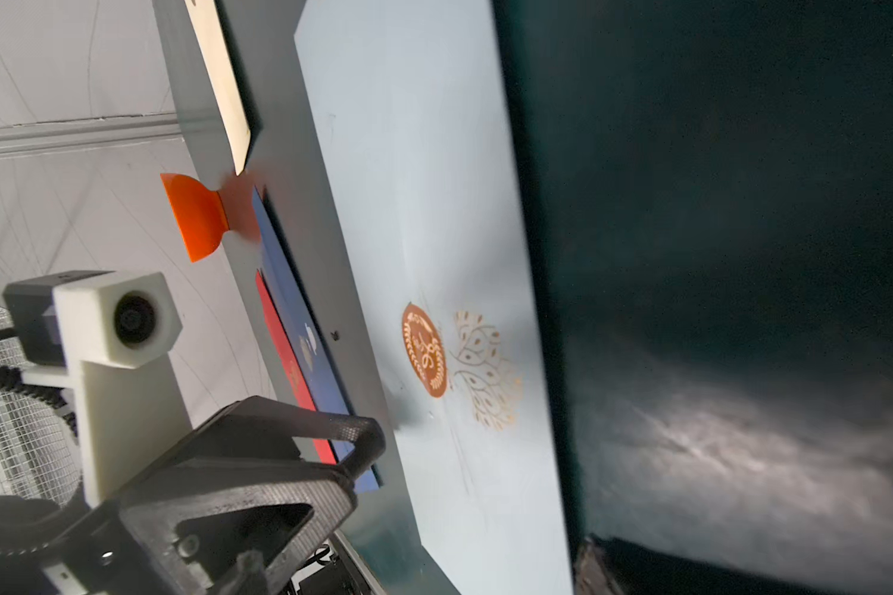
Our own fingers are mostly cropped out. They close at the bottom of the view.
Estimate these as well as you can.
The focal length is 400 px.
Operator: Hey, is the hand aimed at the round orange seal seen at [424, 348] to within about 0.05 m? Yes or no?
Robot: yes
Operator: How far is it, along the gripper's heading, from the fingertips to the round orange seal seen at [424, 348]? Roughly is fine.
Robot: roughly 6 cm
